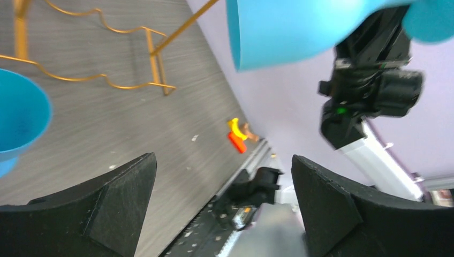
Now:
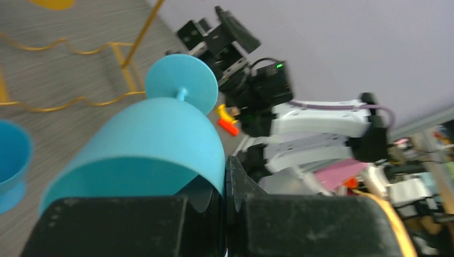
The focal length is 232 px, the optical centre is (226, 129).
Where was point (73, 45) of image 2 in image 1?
[105, 19]
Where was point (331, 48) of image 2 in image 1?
hidden
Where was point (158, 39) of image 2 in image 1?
[187, 37]
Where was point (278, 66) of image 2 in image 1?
moved
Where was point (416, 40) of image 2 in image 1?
[445, 101]
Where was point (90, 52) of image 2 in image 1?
[120, 31]
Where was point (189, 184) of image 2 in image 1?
on the gripper
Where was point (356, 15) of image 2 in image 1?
hidden
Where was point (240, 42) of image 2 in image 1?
moved
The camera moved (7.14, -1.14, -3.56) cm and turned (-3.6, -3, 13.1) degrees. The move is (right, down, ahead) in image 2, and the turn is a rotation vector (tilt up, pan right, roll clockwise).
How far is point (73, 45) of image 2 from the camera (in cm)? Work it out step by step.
Match in image 1: (105, 19)
Lens distortion: small
Corrected for the turn = (105, 19) rotated by (3.6, 3, -13.1) degrees = (94, 34)
Disparity in x = 94 - 73 = 21 px
Pixels from centre = 94 - 226 = -132 px
Depth = (focal length * move right - pixels from centre * move ahead) / disparity = (232 * 7.14 - (-132) * (-3.56)) / 21 = (1656.48 - 469.92) / 21 = 1186.56 / 21 = 56.5 cm
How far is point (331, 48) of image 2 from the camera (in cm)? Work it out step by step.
Match in image 1: hidden, so can't triangulate
Depth by eye ~ 68.7 cm
